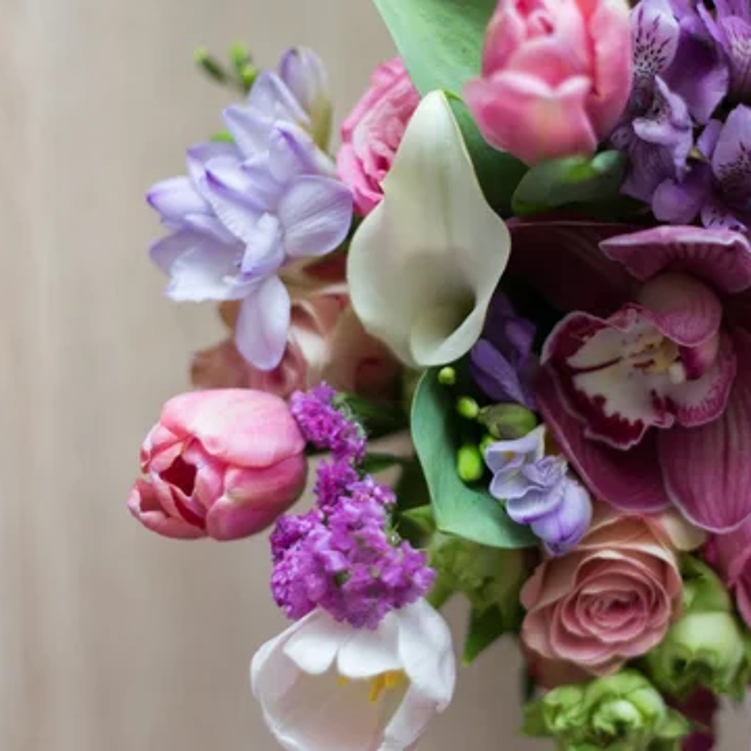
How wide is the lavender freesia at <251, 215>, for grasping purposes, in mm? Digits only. 60
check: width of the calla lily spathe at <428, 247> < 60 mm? Yep
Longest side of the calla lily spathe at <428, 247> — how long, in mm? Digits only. 77
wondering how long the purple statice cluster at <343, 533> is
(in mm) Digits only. 66
